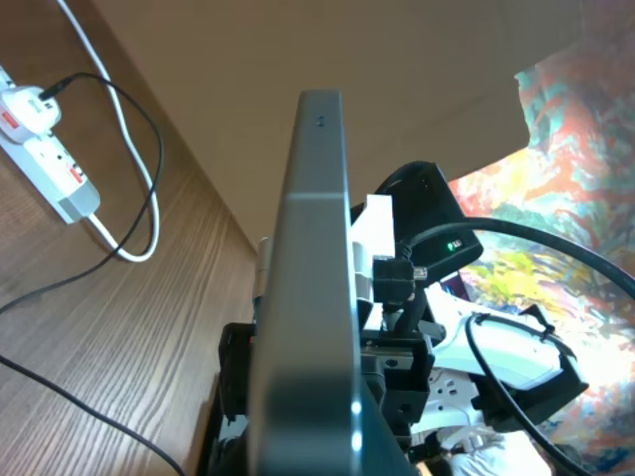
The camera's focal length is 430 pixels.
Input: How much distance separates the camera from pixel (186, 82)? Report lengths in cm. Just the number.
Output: 84.3
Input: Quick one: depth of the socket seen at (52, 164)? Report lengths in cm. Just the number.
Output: 48.9
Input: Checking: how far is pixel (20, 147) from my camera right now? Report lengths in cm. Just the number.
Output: 46.5
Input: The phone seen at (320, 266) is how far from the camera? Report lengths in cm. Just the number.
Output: 7.3
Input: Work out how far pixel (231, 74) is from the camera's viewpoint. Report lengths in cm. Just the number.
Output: 83.4
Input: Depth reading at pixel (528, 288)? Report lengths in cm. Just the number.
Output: 273.9
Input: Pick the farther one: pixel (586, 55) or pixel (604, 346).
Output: pixel (604, 346)
